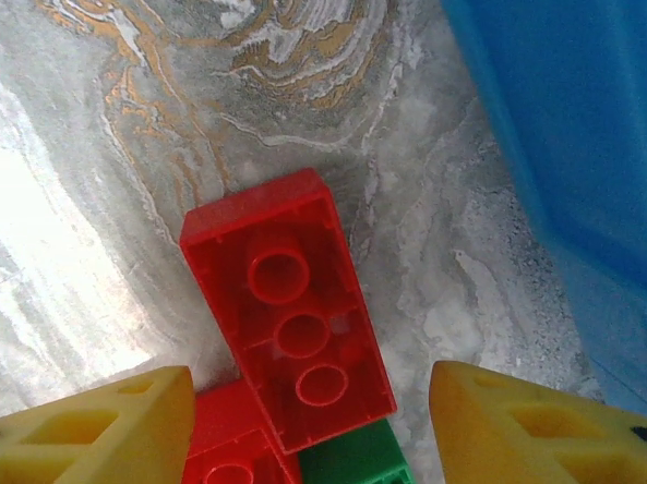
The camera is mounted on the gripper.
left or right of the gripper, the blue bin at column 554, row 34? Right.
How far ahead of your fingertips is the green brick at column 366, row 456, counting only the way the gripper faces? 1.2 centimeters.
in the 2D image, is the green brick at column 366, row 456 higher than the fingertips No.
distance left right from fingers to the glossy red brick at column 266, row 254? 1.0 centimeters to the left.
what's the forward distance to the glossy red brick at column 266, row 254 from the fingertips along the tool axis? 0.8 centimeters.
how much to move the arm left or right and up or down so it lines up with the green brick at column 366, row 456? 1.6 centimeters to the right, then 4.1 centimeters down.
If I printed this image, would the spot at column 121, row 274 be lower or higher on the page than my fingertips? Higher.
